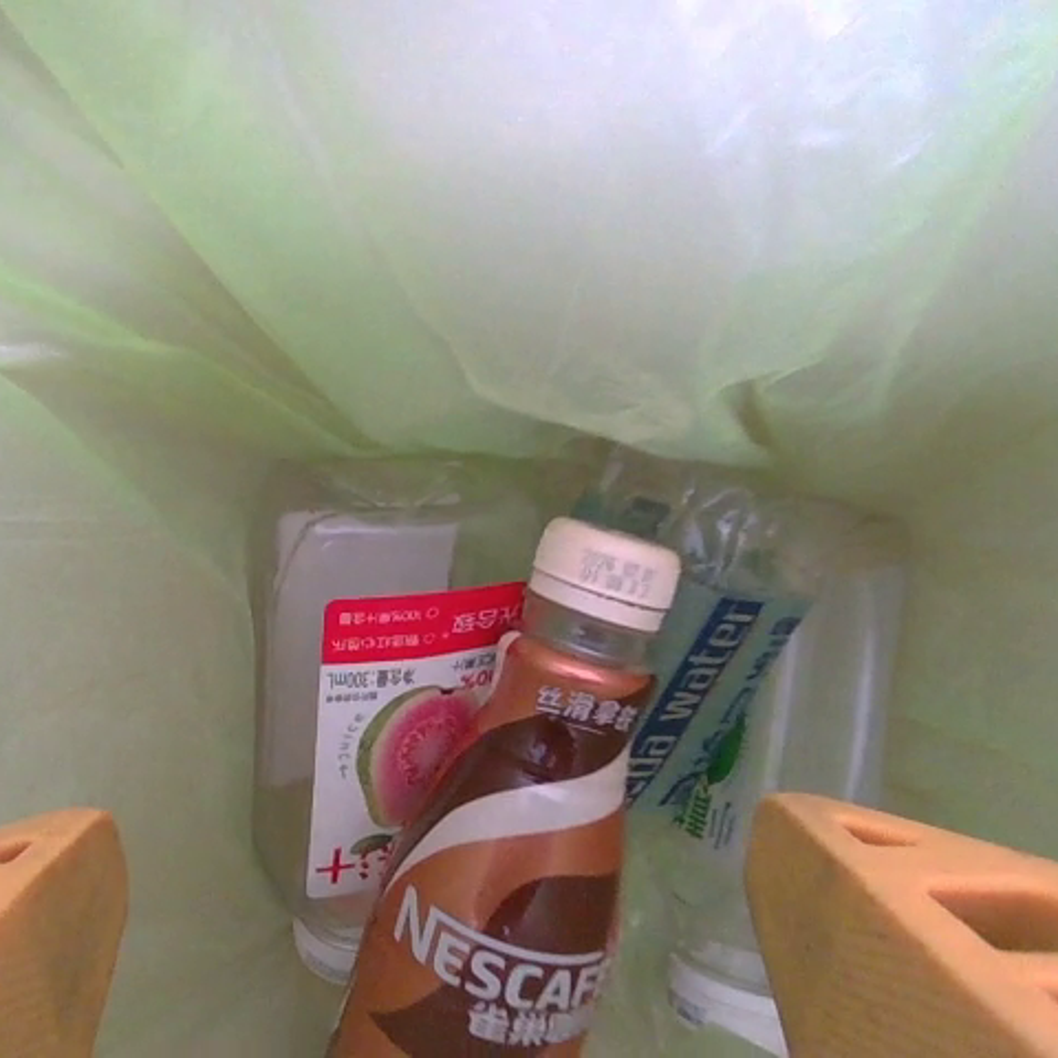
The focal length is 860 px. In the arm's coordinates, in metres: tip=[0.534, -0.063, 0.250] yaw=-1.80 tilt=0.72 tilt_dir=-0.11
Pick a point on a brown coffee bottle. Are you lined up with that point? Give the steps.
Brown coffee bottle: at (508, 884)
Where the gripper would land if lowered vertically: (473, 793)
Error right in the picture ≈ 0.007 m
Error up in the picture ≈ -0.019 m
Picture right, in the arm's axes = (cos(yaw), sin(yaw)) = (cos(-1.80), sin(-1.80)) = (-0.227, -0.974)
Picture up, in the arm's axes = (-sin(yaw), cos(yaw)) = (0.974, -0.227)
Move = error right * picture right + error up * picture up = 0.007 * (-0.227, -0.974) + (-0.019) * (0.974, -0.227) = (-0.020, -0.003) m
Target = tip + move = (0.534, -0.063) + (-0.020, -0.003) = (0.514, -0.066) m
Distance to move = sqrt((-0.020)^2 + (-0.003)^2) = 0.02022 m
Lined up (within 0.02 m)? 0.02022 >= 0.02, so no
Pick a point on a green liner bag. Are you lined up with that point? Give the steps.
Green liner bag: at (389, 199)
Where the gripper would land if lowered vertically: (473, 793)
Error right in the picture ≈ -0.008 m
Error up in the picture ≈ 0.093 m
Picture right, in the arm's axes = (cos(yaw), sin(yaw)) = (cos(-1.80), sin(-1.80)) = (-0.227, -0.974)
Picture up, in the arm's axes = (-sin(yaw), cos(yaw)) = (0.974, -0.227)
Move = error right * picture right + error up * picture up = -0.008 * (-0.227, -0.974) + 0.093 * (0.974, -0.227) = (0.092, -0.013) m
Target = tip + move = (0.534, -0.063) + (0.092, -0.013) = (0.626, -0.076) m
Distance to move = sqrt(0.092^2 + (-0.013)^2) = 0.093 m
Lined up (within 0.02 m)? 0.093 >= 0.02, so no
